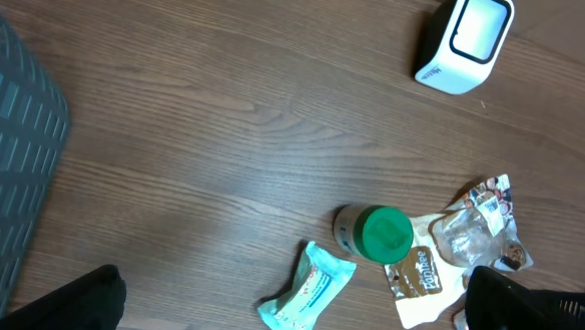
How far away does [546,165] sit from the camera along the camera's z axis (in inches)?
21.93

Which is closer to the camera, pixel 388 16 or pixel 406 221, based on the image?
pixel 406 221

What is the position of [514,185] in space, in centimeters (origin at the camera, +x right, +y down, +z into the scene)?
(36.1, 3.3, 53.5)

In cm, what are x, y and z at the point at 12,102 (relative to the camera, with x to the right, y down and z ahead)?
(-20.8, -4.6, 23.3)

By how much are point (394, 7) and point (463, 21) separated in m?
0.109

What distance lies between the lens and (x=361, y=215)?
38.1 cm

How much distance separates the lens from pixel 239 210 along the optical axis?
1.355 ft

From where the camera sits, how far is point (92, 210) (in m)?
0.368

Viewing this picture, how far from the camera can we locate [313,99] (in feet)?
1.488

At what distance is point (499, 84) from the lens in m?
0.544

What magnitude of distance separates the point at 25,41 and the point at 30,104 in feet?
0.549

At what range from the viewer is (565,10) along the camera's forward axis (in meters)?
0.598

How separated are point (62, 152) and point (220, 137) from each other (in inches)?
7.16

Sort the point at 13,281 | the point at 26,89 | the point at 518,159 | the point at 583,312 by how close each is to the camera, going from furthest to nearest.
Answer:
1. the point at 518,159
2. the point at 583,312
3. the point at 13,281
4. the point at 26,89

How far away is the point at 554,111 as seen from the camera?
57.2 centimetres

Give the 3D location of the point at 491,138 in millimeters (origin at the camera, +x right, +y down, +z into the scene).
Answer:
(320, -42, 530)

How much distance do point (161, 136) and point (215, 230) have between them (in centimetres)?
13.3

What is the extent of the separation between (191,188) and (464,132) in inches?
16.49

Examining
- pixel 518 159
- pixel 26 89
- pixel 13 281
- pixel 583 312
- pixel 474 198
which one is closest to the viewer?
pixel 26 89

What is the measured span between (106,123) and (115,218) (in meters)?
0.112

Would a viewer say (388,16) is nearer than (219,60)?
No

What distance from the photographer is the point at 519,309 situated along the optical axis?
2.84 inches

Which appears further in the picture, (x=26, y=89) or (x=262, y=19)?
(x=262, y=19)
